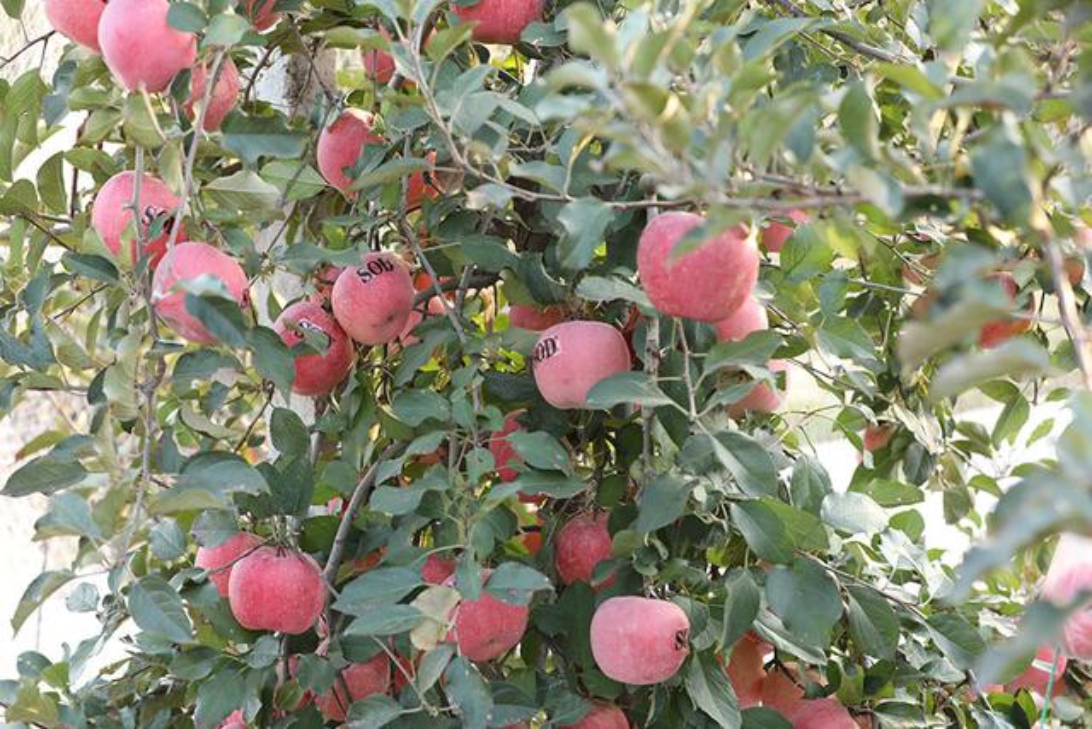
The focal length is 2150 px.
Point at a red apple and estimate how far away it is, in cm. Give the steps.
Pixel: (697, 270)
Edges: (637, 250), (753, 287)
Apparent span = sqrt((753 - 637)^2 + (287 - 250)^2) = 122 px
Actual span ≈ 9.2 cm
Depth = focal length * actual span / apparent span = 2150 * 9.2 / 122 = 162.1 cm
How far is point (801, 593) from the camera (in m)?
1.859
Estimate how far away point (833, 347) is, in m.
1.977
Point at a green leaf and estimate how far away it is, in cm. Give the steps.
Pixel: (990, 367)
Edges: (934, 383), (1046, 352)
Apparent span = sqrt((1046 - 934)^2 + (383 - 352)^2) = 116 px
Actual span ≈ 6.4 cm
Depth = focal length * actual span / apparent span = 2150 * 6.4 / 116 = 118.6 cm
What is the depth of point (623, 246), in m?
1.942
